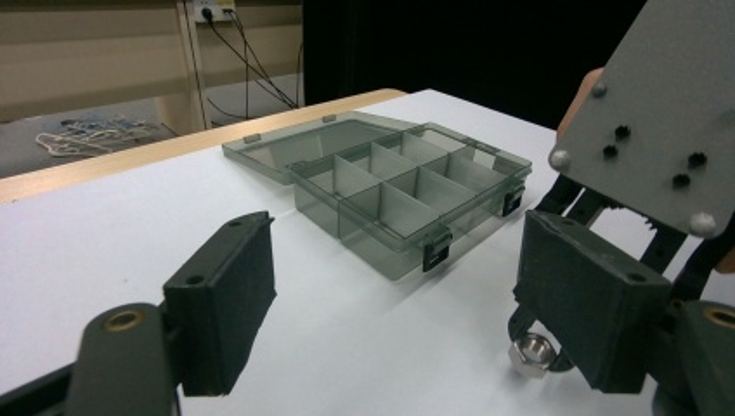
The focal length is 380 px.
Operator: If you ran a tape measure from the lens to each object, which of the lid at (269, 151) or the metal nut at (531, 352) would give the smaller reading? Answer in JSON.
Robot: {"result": "the metal nut"}
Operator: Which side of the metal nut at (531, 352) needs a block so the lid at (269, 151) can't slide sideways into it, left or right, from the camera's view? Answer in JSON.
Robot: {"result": "left"}
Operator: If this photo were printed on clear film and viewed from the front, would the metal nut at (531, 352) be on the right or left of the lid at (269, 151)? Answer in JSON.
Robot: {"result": "right"}
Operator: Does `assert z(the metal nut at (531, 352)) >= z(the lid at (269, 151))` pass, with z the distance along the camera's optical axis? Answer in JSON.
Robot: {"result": "no"}
